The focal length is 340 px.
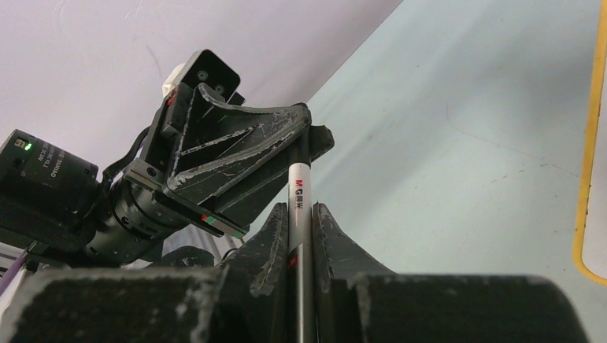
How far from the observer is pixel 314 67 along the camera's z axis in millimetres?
648

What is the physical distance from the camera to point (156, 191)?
187mm

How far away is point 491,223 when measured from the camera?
32.5 centimetres

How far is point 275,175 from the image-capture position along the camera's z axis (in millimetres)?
180

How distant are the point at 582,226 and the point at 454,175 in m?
0.14

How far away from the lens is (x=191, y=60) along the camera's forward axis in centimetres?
27.7

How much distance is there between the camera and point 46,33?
439mm

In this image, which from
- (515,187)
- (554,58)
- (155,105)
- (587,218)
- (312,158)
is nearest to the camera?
(312,158)

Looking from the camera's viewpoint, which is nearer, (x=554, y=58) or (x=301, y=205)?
(x=301, y=205)

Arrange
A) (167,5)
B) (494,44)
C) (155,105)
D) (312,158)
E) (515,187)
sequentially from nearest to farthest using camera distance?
(312,158), (515,187), (494,44), (167,5), (155,105)

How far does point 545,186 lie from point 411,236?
13.4 cm

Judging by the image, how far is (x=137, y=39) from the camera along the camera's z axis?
49.1 cm

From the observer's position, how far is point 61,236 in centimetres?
22.3

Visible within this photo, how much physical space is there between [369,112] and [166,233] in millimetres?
354

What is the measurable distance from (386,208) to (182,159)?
0.27 m

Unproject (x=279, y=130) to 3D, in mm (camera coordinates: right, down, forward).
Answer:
(-12, -20, 167)

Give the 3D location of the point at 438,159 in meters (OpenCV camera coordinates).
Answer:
(0.157, -0.014, 0.396)

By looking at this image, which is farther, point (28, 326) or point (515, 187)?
point (515, 187)

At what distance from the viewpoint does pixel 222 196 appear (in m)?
0.19

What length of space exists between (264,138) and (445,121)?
316 mm

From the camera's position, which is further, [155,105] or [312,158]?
[155,105]

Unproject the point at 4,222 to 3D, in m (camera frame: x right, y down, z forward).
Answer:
(-0.183, 0.031, 0.204)

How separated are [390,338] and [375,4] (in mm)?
716
